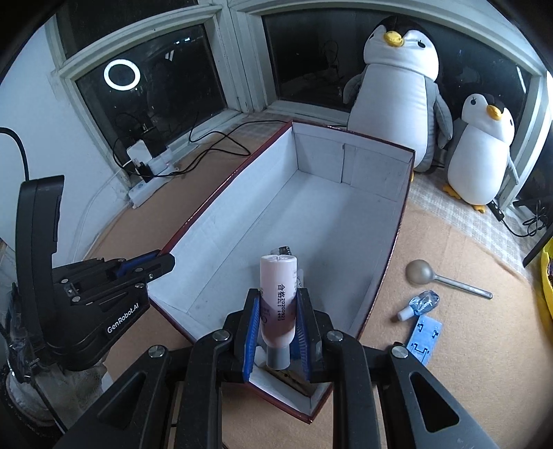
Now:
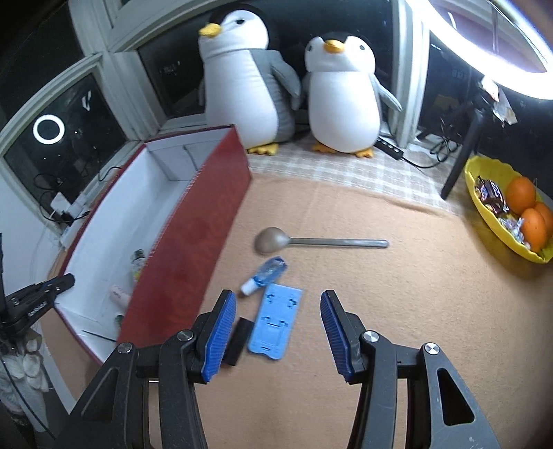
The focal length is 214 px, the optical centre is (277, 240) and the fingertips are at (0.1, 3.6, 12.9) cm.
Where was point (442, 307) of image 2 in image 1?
[510, 354]
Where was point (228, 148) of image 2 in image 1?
[408, 172]
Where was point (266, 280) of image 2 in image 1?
[422, 310]
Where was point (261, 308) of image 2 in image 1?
[412, 335]
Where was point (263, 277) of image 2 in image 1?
[422, 308]
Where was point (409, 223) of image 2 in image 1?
[504, 283]
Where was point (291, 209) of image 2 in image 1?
[433, 245]
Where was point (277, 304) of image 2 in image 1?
[424, 333]
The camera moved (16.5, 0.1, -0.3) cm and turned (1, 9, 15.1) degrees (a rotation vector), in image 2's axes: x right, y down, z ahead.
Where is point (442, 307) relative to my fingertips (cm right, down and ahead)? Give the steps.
Same point in image 1: (510, 354)
Lens distortion: too large to triangulate
Estimated depth ~ 18.5 cm
Right of the camera ~ 19.3 cm
Down from the camera ~ 7.9 cm
From the fingertips = (right, down, depth) - fingertips = (19.3, 7.9, 18.5) - (0.1, 3.6, 12.9) = (19.2, 4.3, 5.6) cm
Between the fingers? no
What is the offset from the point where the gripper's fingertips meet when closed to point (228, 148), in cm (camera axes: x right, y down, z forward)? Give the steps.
Same point in image 1: (408, 172)
Lens distortion: too large to triangulate
Estimated depth ~ 24.9 cm
Right of the camera ~ -6.2 cm
Down from the camera ~ -11.7 cm
From the fingertips = (right, down, depth) - fingertips = (-6.2, -11.7, 24.9) - (0.1, 3.6, 12.9) = (-6.3, -15.3, 12.0) cm
Between the fingers? no
